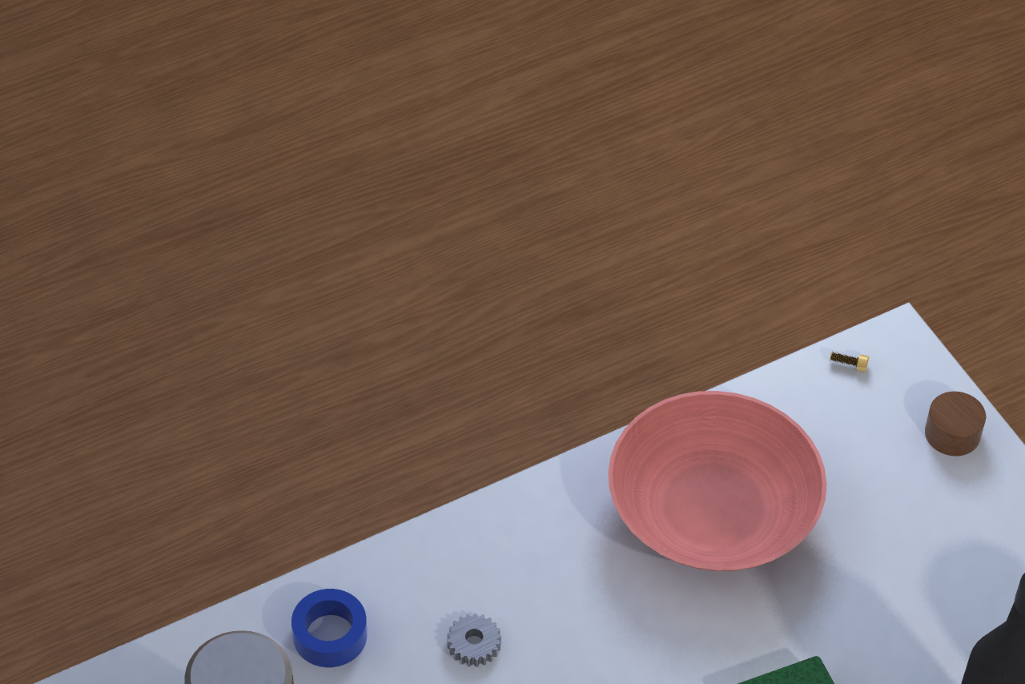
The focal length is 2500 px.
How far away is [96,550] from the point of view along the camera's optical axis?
2.453m

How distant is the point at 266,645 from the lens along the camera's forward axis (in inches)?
60.73

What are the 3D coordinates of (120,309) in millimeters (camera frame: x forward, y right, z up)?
(2640, -414, 34)

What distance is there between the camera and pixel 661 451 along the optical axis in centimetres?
177.1

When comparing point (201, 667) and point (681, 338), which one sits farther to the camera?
point (681, 338)

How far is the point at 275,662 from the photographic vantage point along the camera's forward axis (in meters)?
1.535

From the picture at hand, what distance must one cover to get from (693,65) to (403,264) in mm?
443

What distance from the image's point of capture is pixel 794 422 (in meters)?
1.759

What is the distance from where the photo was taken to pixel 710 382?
8.499 feet

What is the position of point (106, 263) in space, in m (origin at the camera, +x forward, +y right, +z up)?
(2.678, -0.434, 0.084)

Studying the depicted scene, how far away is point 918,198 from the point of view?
108.31 inches

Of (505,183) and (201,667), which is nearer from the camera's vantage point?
(201,667)

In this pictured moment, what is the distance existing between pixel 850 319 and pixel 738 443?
0.894 meters

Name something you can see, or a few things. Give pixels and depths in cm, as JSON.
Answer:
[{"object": "cylinder", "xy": [954, 423], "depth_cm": 177.6}]

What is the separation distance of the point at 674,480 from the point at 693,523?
3.8 centimetres

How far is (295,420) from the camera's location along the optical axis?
8.377 feet

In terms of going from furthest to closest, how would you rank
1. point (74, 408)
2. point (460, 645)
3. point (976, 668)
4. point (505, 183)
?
point (505, 183)
point (74, 408)
point (460, 645)
point (976, 668)

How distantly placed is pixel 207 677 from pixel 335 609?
0.590 ft
